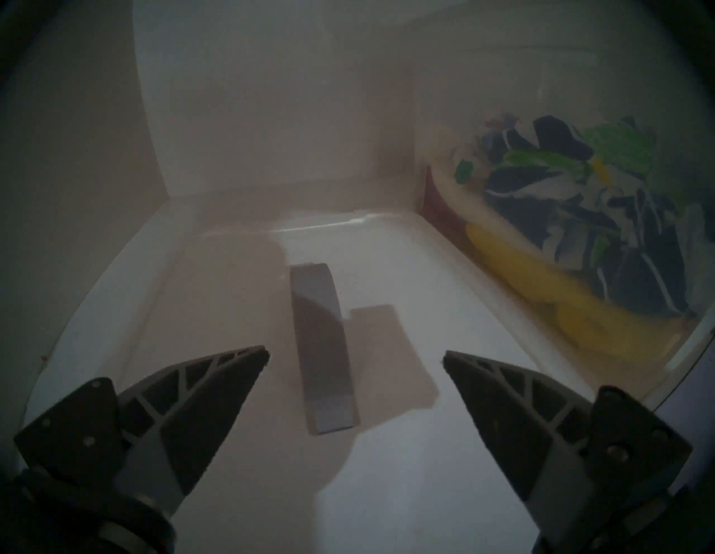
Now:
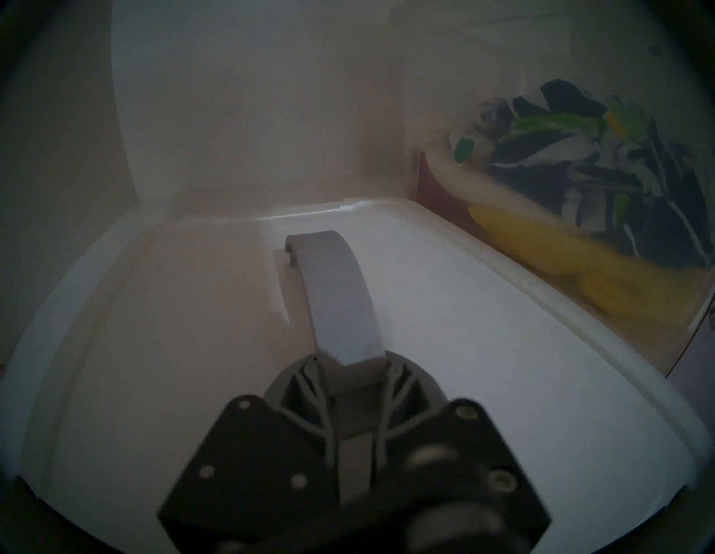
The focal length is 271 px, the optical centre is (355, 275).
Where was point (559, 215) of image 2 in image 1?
[540, 248]
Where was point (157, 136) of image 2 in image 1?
[183, 143]
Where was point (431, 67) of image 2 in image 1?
[437, 85]
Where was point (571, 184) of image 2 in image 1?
[555, 221]
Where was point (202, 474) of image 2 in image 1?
on the gripper
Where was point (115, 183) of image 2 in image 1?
[147, 189]
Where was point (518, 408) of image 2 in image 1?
[459, 428]
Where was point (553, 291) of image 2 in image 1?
[526, 320]
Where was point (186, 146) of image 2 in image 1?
[211, 152]
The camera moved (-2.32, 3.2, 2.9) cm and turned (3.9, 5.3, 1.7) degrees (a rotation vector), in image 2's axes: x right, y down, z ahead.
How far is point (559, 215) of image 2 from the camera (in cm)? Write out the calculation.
Same point in image 1: (540, 248)
Lens distortion: too large to triangulate
Depth ≈ 17.5 cm
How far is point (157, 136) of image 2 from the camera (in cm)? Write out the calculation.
Same point in image 1: (183, 143)
Lens distortion: too large to triangulate
Depth ≈ 37.5 cm
